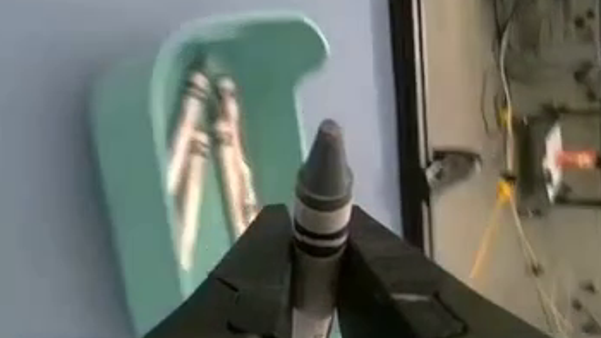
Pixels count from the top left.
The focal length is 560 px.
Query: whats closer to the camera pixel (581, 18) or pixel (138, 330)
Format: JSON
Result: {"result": "pixel (138, 330)"}
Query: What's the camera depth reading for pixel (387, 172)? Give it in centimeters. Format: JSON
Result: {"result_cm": 41.2}
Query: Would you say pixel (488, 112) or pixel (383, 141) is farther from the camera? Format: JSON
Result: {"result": "pixel (488, 112)"}
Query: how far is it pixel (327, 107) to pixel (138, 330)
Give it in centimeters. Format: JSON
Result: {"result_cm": 18.0}
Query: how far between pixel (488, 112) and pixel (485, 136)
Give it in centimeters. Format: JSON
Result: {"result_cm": 11.7}
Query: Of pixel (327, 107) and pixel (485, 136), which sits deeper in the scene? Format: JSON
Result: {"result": "pixel (485, 136)"}
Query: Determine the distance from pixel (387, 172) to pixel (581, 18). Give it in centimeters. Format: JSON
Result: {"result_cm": 295.7}
